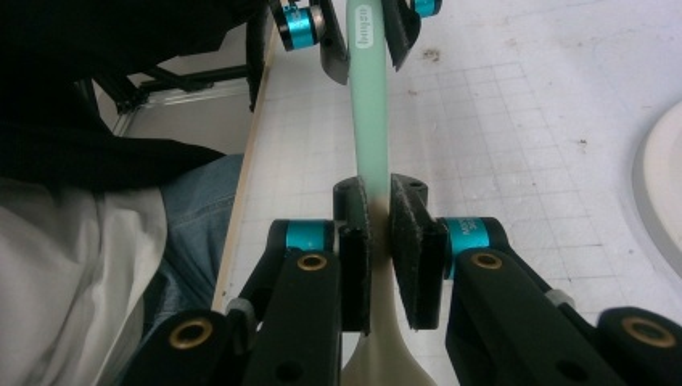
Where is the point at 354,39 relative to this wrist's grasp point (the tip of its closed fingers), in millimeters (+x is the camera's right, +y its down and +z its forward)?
(-4, -59, 8)

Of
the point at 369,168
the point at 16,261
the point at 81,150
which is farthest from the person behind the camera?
the point at 81,150

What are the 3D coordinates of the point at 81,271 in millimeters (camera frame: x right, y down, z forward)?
(-217, 66, 290)

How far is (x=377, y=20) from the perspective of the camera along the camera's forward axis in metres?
0.121

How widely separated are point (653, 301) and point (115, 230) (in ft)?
1.327

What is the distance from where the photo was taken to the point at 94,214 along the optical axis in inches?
13.07

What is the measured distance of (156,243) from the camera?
33.1 centimetres

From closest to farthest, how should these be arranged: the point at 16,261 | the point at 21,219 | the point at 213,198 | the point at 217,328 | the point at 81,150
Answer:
1. the point at 217,328
2. the point at 16,261
3. the point at 21,219
4. the point at 81,150
5. the point at 213,198

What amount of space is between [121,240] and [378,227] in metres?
0.311

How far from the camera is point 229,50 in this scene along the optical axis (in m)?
1.654

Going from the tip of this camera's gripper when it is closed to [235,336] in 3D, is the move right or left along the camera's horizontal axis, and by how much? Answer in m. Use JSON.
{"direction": "left", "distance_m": 0.026}

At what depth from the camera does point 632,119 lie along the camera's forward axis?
0.818ft

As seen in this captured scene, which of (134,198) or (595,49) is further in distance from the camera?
(134,198)

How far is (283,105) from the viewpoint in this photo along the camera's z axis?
1.116 feet

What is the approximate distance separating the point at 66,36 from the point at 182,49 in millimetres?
83

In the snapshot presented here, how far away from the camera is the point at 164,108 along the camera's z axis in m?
1.517

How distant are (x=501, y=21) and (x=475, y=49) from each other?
0.049 meters

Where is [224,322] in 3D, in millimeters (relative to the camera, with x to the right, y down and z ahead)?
(-19, 21, 55)

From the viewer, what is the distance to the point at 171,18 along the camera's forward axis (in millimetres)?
283

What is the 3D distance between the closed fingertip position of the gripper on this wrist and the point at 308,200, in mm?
161

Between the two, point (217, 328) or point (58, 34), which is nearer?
point (217, 328)

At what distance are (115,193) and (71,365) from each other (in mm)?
170

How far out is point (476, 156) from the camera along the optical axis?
259mm

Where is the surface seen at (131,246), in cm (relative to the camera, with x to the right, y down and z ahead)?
(-19.6, 5.1, 32.4)

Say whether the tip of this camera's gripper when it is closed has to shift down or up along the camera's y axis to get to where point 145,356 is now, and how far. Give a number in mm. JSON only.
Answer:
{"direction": "down", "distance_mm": 16}

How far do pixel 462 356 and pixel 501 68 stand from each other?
299 millimetres
